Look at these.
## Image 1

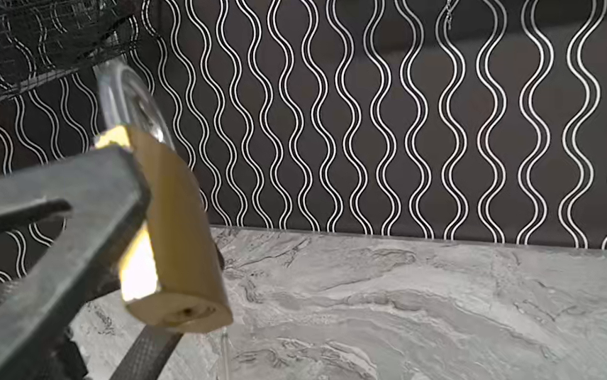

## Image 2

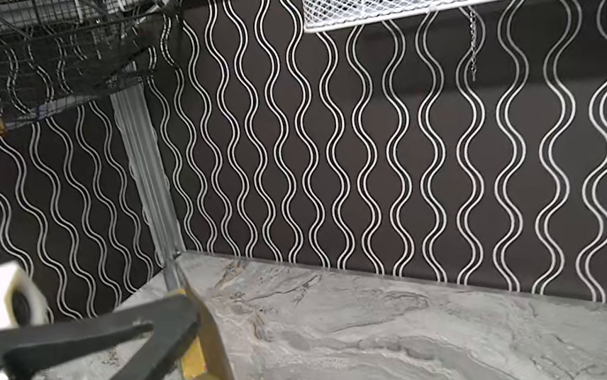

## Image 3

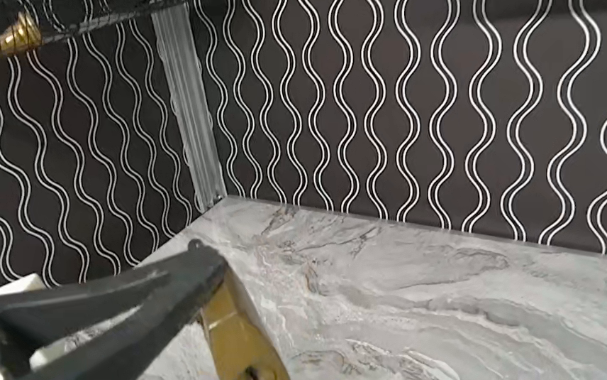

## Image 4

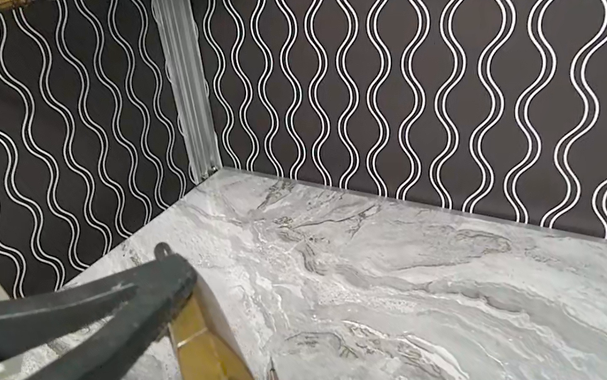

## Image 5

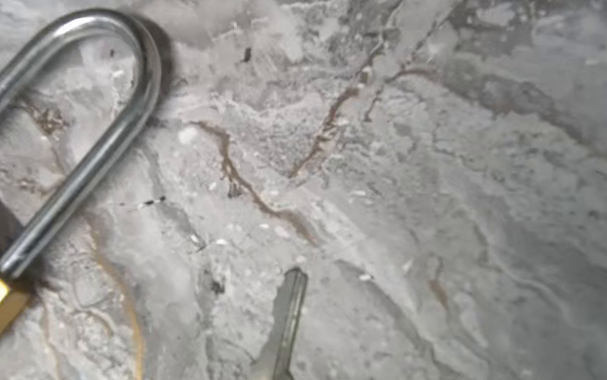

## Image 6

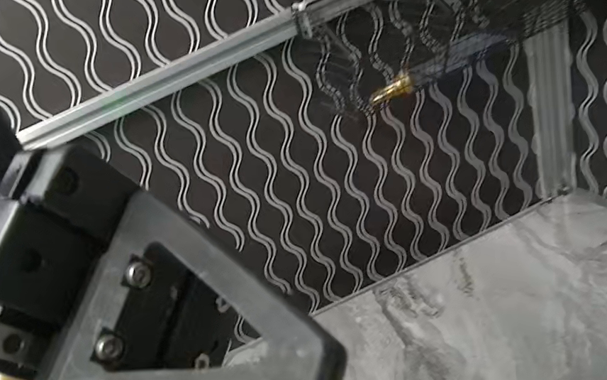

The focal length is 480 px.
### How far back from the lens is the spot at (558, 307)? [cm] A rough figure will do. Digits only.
62

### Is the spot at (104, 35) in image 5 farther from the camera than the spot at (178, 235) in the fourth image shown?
no

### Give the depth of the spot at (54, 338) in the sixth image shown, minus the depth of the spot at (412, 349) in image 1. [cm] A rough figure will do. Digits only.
-32

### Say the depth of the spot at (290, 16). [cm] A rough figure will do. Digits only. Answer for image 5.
14

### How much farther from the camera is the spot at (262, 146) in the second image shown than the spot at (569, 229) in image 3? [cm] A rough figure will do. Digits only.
15

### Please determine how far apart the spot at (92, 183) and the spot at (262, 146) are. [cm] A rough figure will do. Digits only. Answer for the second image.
27

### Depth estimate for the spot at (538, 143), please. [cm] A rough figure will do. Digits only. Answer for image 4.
54

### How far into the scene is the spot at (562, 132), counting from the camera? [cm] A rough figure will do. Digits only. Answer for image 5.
12

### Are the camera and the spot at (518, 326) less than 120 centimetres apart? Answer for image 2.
yes

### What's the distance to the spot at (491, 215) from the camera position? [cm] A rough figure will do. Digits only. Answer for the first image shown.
62

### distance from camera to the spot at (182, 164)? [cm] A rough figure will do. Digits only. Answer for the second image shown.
78

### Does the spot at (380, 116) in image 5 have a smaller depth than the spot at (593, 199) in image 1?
yes

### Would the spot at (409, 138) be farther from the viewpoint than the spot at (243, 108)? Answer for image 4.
no

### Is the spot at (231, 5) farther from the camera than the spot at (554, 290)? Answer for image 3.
yes

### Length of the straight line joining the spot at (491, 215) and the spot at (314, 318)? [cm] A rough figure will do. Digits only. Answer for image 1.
26

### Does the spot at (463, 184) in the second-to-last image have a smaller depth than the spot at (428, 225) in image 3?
yes

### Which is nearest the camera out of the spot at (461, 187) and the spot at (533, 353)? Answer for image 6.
spot at (533, 353)

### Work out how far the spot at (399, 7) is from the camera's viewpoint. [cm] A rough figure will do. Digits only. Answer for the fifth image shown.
14

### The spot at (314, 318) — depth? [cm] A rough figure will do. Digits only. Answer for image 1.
52

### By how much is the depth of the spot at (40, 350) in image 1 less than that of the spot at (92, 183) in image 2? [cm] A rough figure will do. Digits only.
62

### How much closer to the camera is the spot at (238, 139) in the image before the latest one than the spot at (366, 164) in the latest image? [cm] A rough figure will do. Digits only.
63

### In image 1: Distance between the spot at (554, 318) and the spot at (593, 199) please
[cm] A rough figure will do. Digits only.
16

